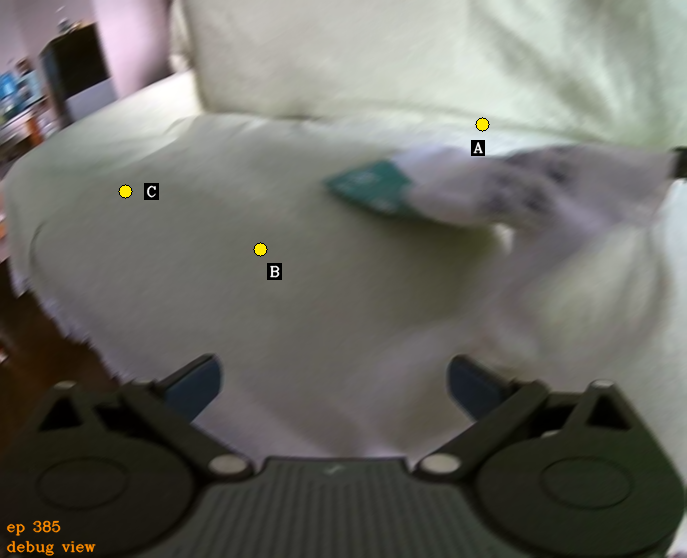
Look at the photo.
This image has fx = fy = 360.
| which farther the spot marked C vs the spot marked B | The spot marked C |
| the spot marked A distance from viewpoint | 53.1 cm |
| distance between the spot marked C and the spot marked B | 39.8 cm |
